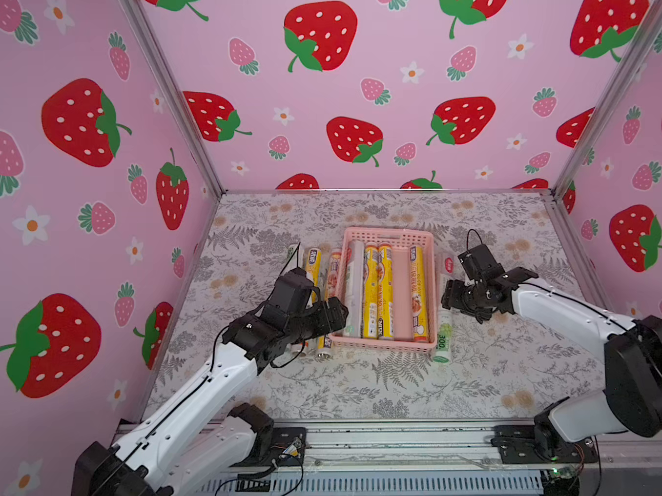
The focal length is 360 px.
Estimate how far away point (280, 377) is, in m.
0.853
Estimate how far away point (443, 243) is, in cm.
109.8
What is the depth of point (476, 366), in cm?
86.5
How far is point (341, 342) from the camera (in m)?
0.866
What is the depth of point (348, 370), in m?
0.859
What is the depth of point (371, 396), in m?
0.821
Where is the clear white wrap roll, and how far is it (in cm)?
(356, 251), 103.5 cm
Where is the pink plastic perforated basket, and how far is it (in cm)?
(340, 343), 86.8 cm
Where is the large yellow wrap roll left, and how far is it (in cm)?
(325, 345), 86.2 cm
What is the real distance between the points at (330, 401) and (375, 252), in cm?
40.6
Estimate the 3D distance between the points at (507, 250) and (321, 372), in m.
0.645
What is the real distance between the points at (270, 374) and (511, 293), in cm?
59.1
